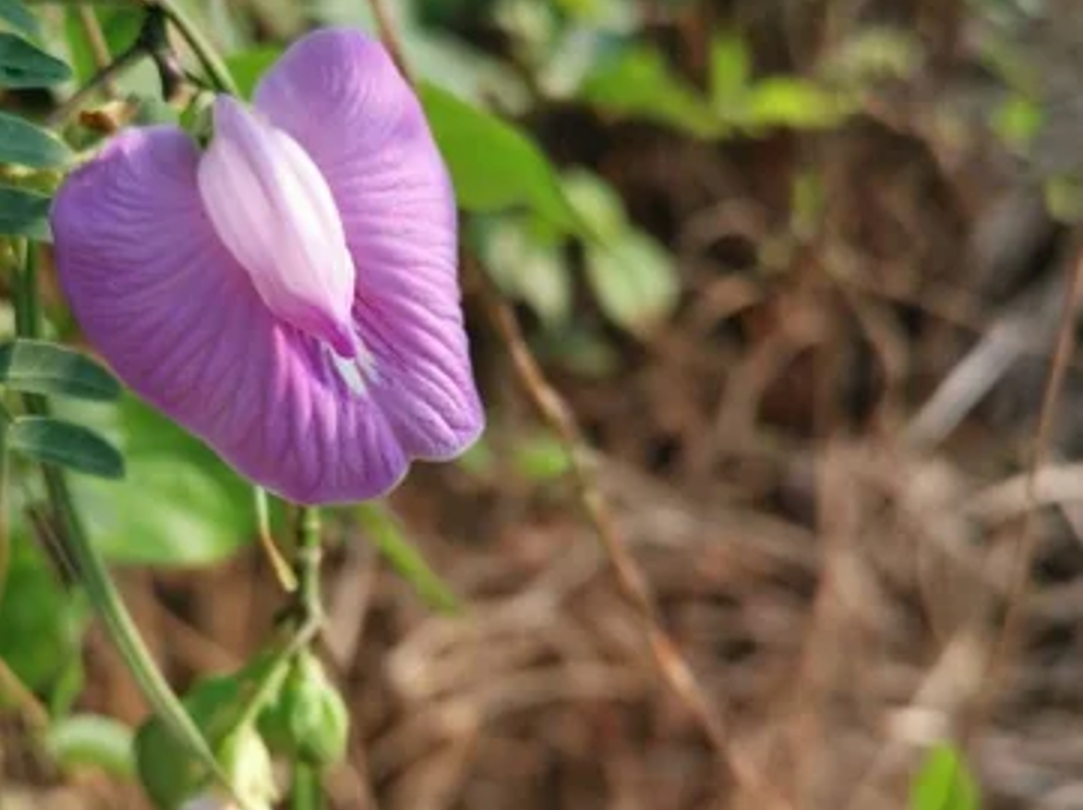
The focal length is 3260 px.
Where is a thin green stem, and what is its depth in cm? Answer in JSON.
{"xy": [100, 574], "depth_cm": 24.5}
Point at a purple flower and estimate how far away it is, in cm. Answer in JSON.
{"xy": [286, 277], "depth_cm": 23.1}
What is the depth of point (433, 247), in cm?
24.1
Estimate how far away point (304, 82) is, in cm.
24.0
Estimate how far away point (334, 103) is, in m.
0.239
